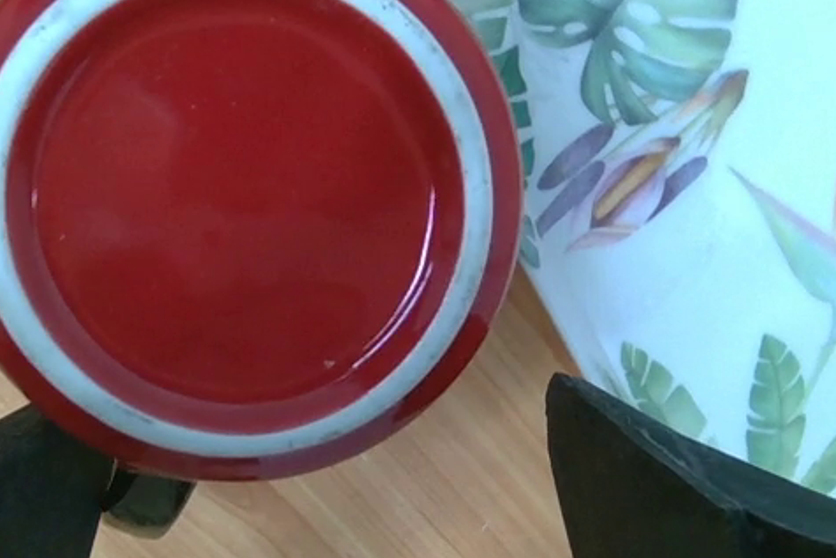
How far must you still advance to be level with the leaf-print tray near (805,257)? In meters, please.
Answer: Approximately 0.055 meters.
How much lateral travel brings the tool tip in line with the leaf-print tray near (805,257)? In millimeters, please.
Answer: 131 millimeters to the right, roughly.
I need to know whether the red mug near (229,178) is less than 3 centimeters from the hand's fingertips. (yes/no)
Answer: no
